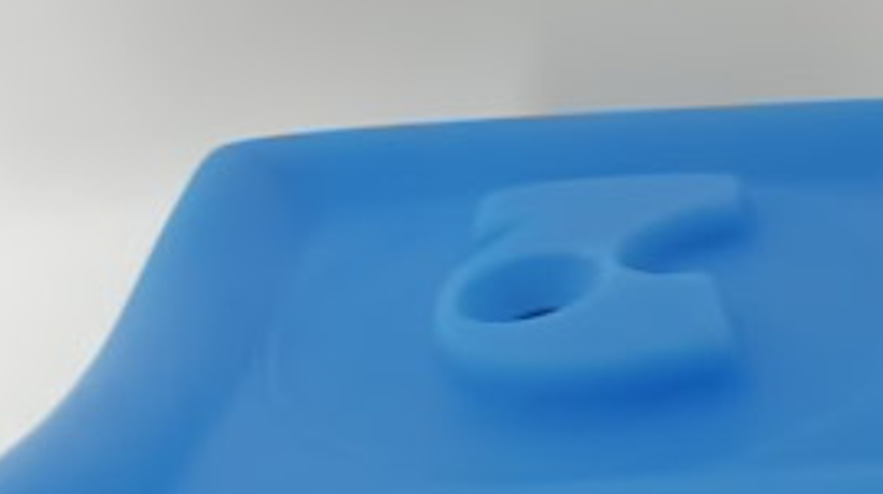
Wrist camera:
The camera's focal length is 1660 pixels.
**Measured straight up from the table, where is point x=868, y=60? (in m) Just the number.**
0.000

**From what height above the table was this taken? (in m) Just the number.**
0.132

